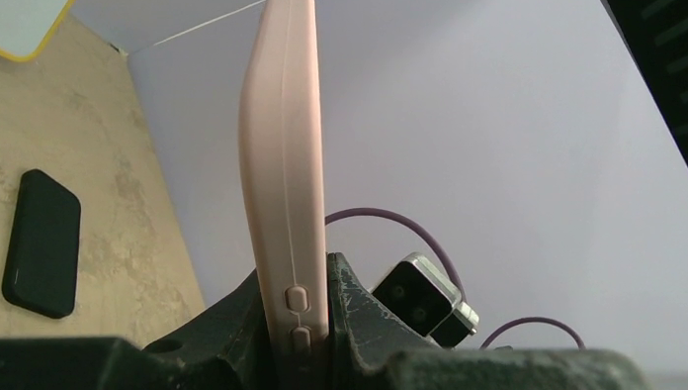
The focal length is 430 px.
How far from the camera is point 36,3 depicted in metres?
0.423

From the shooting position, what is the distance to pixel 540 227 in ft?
2.604

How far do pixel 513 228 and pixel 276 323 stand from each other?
0.783 meters

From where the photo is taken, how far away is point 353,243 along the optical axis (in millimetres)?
801

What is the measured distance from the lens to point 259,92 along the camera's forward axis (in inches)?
2.71

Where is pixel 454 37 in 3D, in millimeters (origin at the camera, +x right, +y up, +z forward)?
(217, 311, 839)

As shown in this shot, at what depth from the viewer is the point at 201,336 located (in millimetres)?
76

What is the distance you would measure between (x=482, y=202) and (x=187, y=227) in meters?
0.563

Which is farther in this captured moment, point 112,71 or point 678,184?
point 678,184

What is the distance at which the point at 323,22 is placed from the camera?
0.855m

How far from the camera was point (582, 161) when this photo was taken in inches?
31.57

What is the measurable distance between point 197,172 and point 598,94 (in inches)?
30.97

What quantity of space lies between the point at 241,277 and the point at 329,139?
31.4 cm

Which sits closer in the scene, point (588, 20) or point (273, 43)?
point (273, 43)

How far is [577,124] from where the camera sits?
809mm

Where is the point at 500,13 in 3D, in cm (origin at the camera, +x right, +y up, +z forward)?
(30.9, 35.8, 84.1)

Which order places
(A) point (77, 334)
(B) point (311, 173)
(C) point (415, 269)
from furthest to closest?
(A) point (77, 334) > (C) point (415, 269) > (B) point (311, 173)

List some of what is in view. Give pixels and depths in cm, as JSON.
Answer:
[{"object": "pink case", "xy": [285, 165], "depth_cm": 6.8}]
